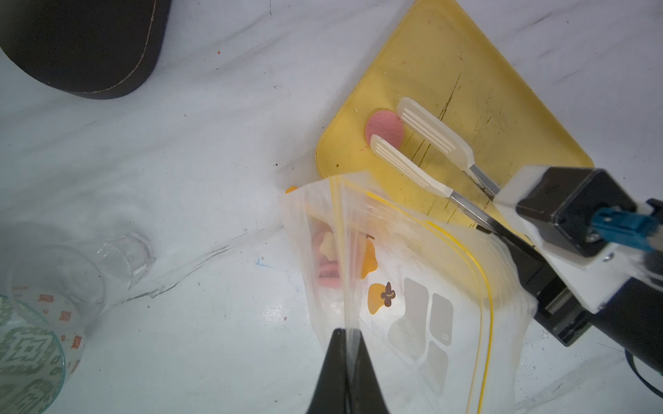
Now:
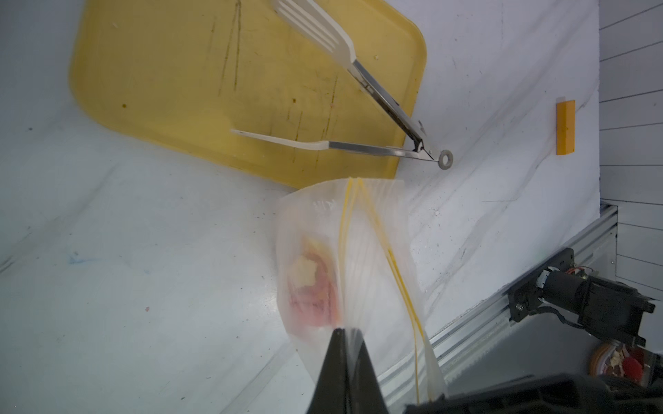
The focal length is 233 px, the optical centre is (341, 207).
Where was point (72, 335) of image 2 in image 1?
[234, 315]
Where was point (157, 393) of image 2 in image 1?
[262, 387]
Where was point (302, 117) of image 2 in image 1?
[458, 210]
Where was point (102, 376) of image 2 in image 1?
[237, 354]
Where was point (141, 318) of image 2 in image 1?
[278, 324]
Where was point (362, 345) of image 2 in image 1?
on the gripper
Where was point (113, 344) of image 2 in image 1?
[253, 335]
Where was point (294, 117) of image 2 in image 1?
[452, 208]
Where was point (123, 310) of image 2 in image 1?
[270, 312]
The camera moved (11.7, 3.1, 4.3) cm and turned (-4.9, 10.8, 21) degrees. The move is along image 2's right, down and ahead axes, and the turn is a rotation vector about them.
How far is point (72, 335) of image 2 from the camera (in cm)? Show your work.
Match in image 1: (234, 315)
Lens distortion: small, but non-square pixels can throw off triangulation
Estimated depth ≈ 20.7 cm
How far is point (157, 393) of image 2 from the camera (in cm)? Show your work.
Match in image 1: (262, 387)
Lens distortion: small, but non-square pixels can throw off triangulation
Estimated depth ≈ 23.9 cm
